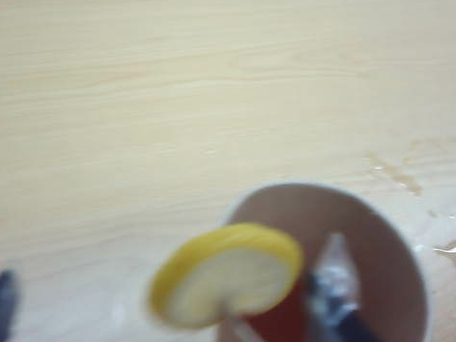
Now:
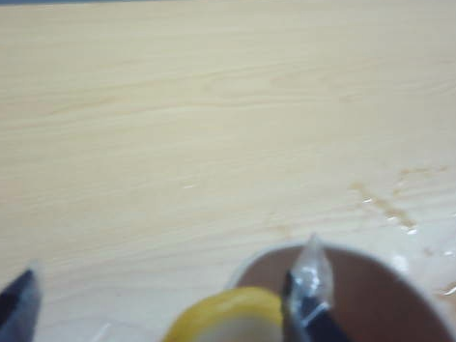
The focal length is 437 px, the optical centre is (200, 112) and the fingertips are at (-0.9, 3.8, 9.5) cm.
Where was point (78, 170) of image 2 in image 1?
[110, 137]
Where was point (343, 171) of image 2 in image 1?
[356, 140]
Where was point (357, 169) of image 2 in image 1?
[370, 139]
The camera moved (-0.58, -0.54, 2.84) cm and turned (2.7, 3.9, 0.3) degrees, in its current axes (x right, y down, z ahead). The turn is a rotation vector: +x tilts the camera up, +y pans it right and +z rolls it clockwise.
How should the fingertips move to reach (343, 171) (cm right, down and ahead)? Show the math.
Same point in image 1: (356, 140)
Lens distortion: small
Without the rotation = (356, 140) rotated by (-2.7, -3.9, -0.3) degrees = (324, 159)
Parallax in x = 324 − 343 = -19 px
Pixels from centre = 324 − 200 = 124 px
Depth = (focal length × move right − pixels from centre × move ahead) / parallax = (437 × (-0.58) − 124 × 2.84) / (-19) = (-253.46 − 352.16) / (-19) = -605.62 / (-19) = 31.9 cm
Right of the camera = (x − centre x) × depth / focal length = (343 − 200) × 31.9 / 437 = 10.4 cm
Down from the camera = (y − centre y) × depth / focal length = (171 − 112) × 31.9 / 437 = 4.3 cm
Offset = (right, down, depth) − fingertips = (10.4, 4.3, 31.9) − (-0.9, 3.8, 9.5) = (11.3, 0.5, 22.4) cm
Is that point where the fingertips would close? no
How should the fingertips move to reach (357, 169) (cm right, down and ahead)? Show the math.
Same point in image 1: (370, 139)
Lens distortion: small
Without the rotation = (370, 139) rotated by (-2.7, -3.9, -0.3) degrees = (337, 158)
Parallax in x = 337 − 357 = -20 px
Pixels from centre = 337 − 200 = 137 px
Depth = (focal length × move right − pixels from centre × move ahead) / parallax = (437 × (-0.58) − 137 × 2.84) / (-20) = (-253.46 − 389.08) / (-20) = -642.54 / (-20) = 32.1 cm
Right of the camera = (x − centre x) × depth / focal length = (357 − 200) × 32.1 / 437 = 11.5 cm
Down from the camera = (y − centre y) × depth / focal length = (169 − 112) × 32.1 / 437 = 4.2 cm
Offset = (right, down, depth) − fingertips = (11.5, 4.2, 32.1) − (-0.9, 3.8, 9.5) = (12.4, 0.4, 22.6) cm
Is that point where the fingertips would close? no
